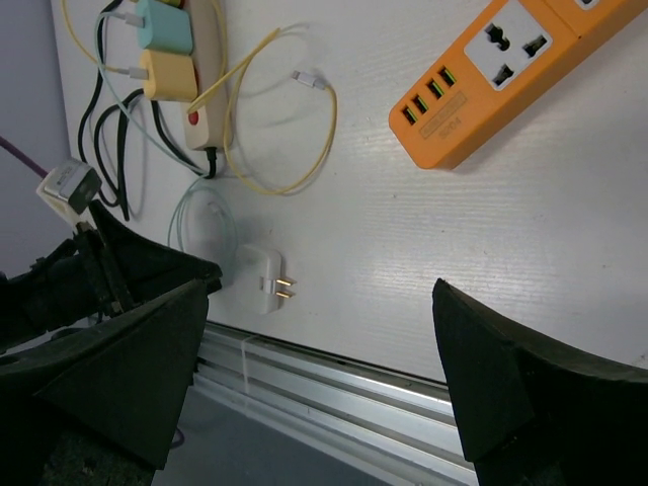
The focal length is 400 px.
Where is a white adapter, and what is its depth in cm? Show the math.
Pixel: (259, 280)
Opposite edges: (262, 314), (267, 249)
Apparent size = √((267 − 262)² + (314 − 249)²) = 65 px
True size ≈ 6.6 cm
Distance from the camera = focal length × true size / apparent size = 400 × 6.6 / 65 = 40.6 cm
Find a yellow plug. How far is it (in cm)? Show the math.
Pixel: (172, 75)
Opposite edges: (167, 100), (170, 53)
Apparent size = √((170 − 167)² + (100 − 53)²) = 47 px
True size ≈ 4.4 cm
Distance from the camera = focal length × true size / apparent size = 400 × 4.4 / 47 = 37.4 cm
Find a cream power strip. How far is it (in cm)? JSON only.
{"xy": [206, 124], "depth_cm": 39.3}
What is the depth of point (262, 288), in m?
0.39
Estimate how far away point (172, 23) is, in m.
0.37
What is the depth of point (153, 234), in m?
0.56
